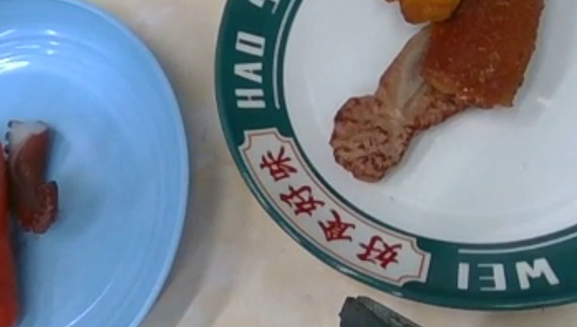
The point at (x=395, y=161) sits 0.285 meters from the camera.
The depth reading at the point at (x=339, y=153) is 0.293 meters.
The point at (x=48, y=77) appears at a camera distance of 0.336 meters.
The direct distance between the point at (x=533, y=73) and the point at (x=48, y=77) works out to 0.209 meters.
